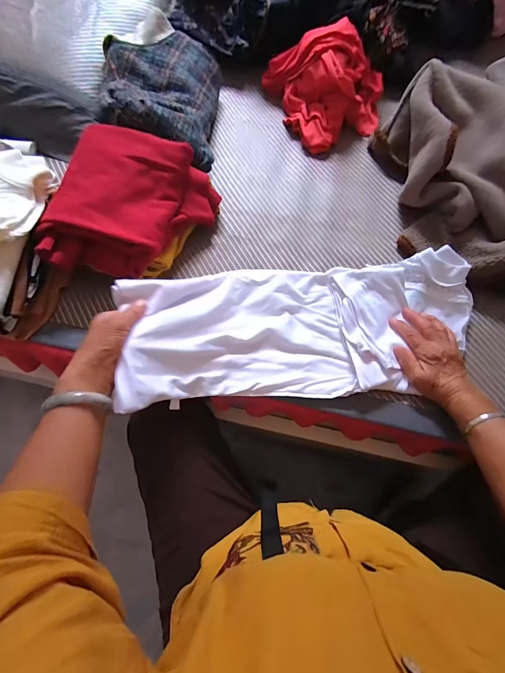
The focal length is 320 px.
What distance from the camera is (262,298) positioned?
532mm

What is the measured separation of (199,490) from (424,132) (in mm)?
699

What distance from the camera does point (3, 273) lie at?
0.450 metres

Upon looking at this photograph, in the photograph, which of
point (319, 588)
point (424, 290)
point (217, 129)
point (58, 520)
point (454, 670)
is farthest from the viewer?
point (217, 129)

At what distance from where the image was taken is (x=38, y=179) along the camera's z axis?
0.491m

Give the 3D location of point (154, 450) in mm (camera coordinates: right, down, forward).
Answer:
(-145, 169, 478)

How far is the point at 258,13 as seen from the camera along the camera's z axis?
2.280 feet

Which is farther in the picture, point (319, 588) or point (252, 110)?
point (252, 110)

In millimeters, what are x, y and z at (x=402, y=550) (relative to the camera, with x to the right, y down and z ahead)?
(151, 216, 326)

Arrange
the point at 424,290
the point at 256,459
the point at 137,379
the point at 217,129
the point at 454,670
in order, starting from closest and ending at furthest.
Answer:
the point at 454,670 < the point at 137,379 < the point at 424,290 < the point at 217,129 < the point at 256,459

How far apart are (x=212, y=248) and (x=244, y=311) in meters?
0.154

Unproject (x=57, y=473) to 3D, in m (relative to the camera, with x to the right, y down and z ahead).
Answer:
(-0.185, 0.130, 0.308)

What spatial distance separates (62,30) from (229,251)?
0.540 metres

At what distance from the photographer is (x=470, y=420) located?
17.02 inches

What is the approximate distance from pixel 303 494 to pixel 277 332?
0.752 meters

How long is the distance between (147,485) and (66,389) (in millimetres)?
204

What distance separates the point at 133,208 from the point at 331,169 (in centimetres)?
43.3

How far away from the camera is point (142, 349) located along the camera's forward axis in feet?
1.318

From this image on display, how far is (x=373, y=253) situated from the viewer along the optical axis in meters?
0.601

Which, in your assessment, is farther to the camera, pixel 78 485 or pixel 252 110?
pixel 252 110

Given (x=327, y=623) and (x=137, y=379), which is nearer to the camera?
(x=327, y=623)

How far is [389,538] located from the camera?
13.81 inches

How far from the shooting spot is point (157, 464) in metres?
0.474
